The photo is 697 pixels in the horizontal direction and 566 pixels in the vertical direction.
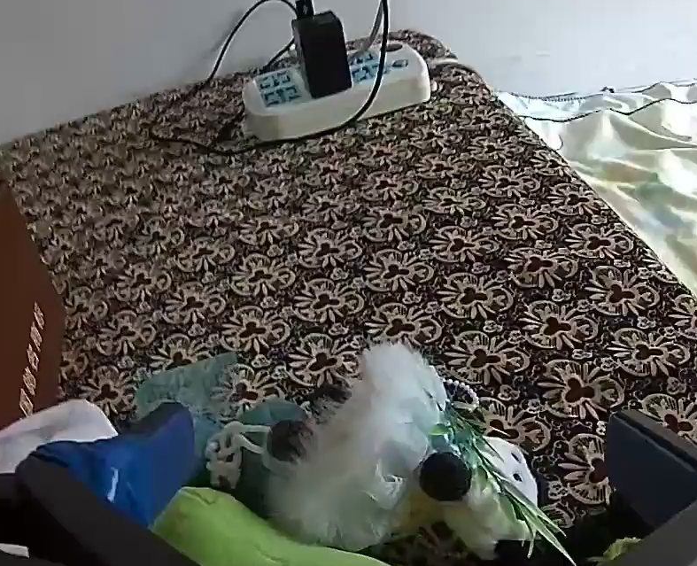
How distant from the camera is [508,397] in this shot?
0.332 metres

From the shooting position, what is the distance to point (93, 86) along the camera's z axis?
69.5cm

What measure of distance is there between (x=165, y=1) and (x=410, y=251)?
1.447 ft

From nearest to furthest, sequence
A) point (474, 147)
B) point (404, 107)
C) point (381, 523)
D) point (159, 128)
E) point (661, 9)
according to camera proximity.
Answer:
1. point (381, 523)
2. point (474, 147)
3. point (404, 107)
4. point (159, 128)
5. point (661, 9)

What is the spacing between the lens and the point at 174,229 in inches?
19.45

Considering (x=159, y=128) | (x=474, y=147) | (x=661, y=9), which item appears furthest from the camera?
(x=661, y=9)

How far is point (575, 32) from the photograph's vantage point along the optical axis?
2.630ft

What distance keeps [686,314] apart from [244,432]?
257 millimetres

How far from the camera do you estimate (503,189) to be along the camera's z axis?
47.3cm

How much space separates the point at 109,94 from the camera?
27.84 inches

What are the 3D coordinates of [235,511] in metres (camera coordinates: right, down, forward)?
(-0.041, 0.082, 0.225)

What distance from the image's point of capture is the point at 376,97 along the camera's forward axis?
0.571 m

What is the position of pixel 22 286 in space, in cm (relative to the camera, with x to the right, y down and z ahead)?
(-18.7, 0.4, 34.5)

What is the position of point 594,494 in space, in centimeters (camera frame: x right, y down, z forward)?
(11.1, 9.9, 27.8)

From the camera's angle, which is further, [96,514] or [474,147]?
[474,147]

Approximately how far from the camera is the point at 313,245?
45.6cm

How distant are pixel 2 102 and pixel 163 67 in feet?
0.652

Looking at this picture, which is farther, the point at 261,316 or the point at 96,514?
the point at 261,316

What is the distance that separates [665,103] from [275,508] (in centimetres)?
75.5

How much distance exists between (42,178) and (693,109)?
77.4 centimetres

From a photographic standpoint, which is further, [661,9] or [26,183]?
[661,9]

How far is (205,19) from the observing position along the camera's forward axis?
0.686 meters

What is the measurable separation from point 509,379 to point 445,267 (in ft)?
0.332
